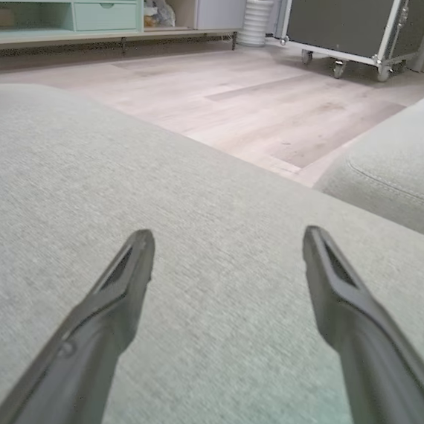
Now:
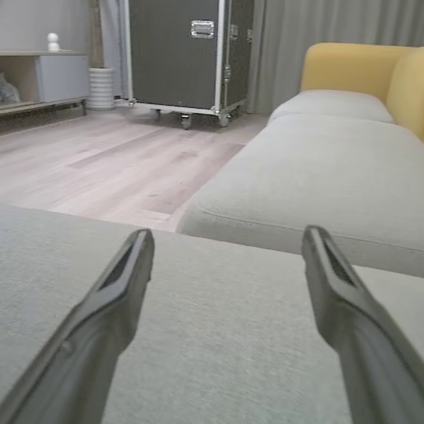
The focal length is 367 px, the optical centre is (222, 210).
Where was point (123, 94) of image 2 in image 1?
[275, 32]
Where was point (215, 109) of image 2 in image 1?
[377, 59]
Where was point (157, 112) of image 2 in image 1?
[308, 55]
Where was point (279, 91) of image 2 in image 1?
out of view
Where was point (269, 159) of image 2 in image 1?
out of view
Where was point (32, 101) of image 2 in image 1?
[186, 27]
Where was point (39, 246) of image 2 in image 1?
[140, 168]
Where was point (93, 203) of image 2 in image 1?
[222, 139]
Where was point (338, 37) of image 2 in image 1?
out of view
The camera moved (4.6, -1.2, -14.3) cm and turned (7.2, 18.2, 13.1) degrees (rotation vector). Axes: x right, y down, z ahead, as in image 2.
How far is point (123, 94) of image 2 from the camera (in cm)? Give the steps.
Same point in image 1: (275, 32)
Lens distortion: small
Corrected for the turn = (275, 32) rotated by (-7.2, -18.2, -13.1) degrees = (123, 89)
Parallax in y = 89 - 94 = -5 px, too small to triangulate
Depth ≈ 378.5 cm
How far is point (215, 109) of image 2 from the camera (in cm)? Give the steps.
Same point in image 1: (377, 59)
Lens distortion: small
Corrected for the turn = (377, 59) rotated by (-7.2, -18.2, -13.1) degrees = (221, 103)
Parallax in x = 221 - 215 = 6 px, too small to triangulate
Depth ≈ 264.3 cm
